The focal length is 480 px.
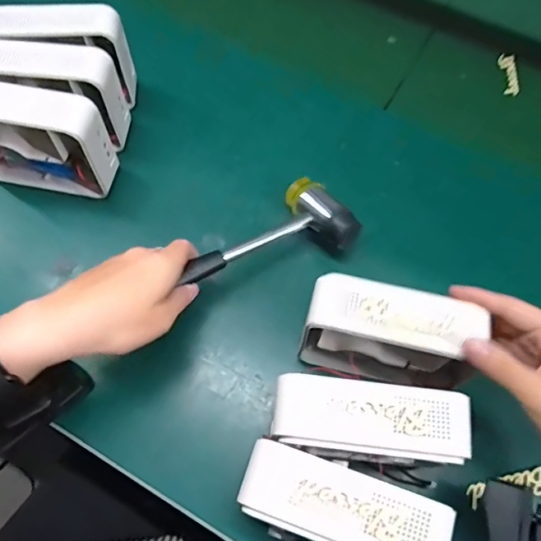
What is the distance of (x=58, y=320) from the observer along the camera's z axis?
307 mm

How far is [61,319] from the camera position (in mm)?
308

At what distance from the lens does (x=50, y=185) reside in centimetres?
47.9

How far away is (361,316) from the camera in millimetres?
325

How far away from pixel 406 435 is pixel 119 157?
37.6 centimetres

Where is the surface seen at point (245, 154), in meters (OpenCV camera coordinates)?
(-0.027, -0.124, 0.512)

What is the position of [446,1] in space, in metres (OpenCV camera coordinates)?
(0.242, -0.371, 0.656)

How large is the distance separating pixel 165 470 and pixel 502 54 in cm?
61.0

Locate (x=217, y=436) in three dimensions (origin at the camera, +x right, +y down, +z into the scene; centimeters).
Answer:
(-4.3, 13.6, 38.9)

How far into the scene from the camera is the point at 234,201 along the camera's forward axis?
47.7cm

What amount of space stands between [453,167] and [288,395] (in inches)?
13.86

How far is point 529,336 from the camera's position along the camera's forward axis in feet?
1.035

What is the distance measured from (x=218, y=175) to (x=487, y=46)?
1.302 ft

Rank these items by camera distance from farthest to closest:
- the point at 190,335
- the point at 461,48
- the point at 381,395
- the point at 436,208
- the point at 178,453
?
the point at 461,48, the point at 436,208, the point at 190,335, the point at 178,453, the point at 381,395

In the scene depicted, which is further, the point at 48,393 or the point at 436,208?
the point at 436,208

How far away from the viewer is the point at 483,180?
516 mm

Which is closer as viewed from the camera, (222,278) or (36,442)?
(222,278)

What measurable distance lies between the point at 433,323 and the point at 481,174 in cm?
26.8

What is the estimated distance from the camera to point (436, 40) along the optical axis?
59.7 cm

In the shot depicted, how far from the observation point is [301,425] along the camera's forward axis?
29.9 centimetres

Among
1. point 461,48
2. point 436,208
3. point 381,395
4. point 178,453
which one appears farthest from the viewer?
point 461,48

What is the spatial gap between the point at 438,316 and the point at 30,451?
19.74 inches

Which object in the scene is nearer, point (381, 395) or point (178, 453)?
point (381, 395)
